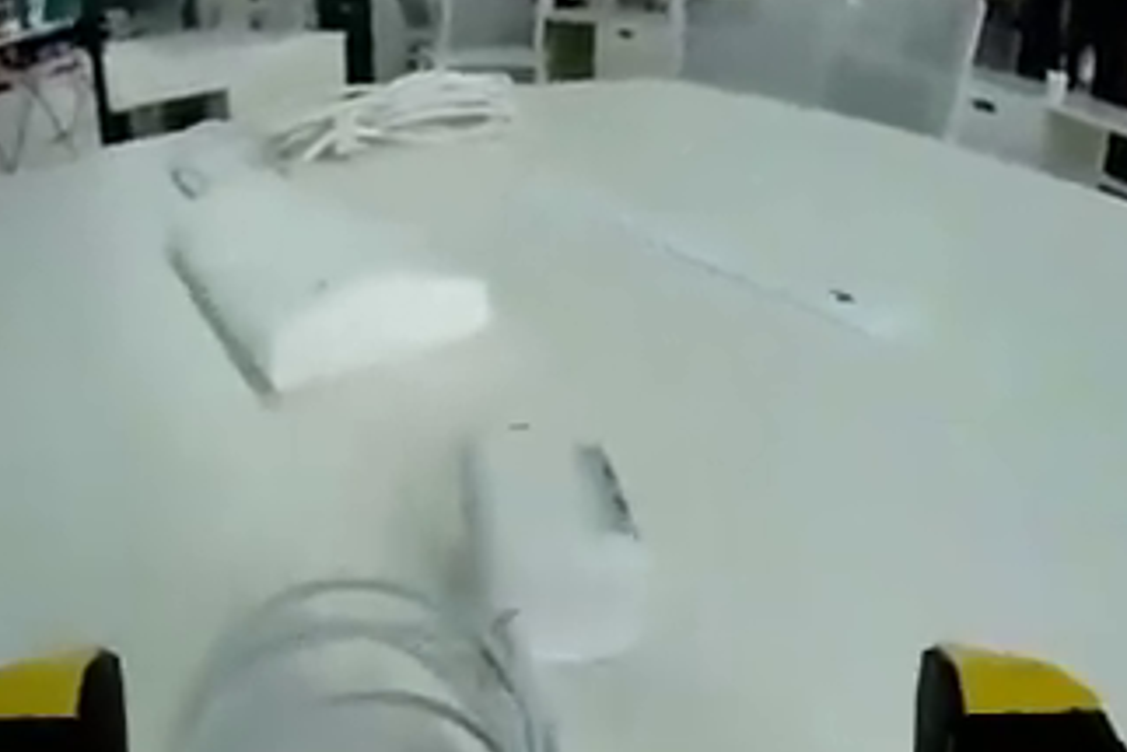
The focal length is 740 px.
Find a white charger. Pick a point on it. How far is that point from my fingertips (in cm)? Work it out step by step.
Where the fingertips would meet: pixel (584, 649), depth ≈ 12.8 cm
White charger: pixel (565, 568), depth ≈ 14.2 cm
Ahead = object depth - fingertip depth = 14.2 - 12.8 = 1.4 cm
Right of the fingertips ≈ -0.3 cm
Down from the fingertips ≈ -1.2 cm
Distance = sqrt(ahead^2 + right^2 + down^2) = sqrt(1.4^2 + (-0.3)^2 + (-1.2)^2) = 1.9 cm
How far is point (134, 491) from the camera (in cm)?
21.5
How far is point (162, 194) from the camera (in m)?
0.530
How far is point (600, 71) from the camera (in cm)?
321.3
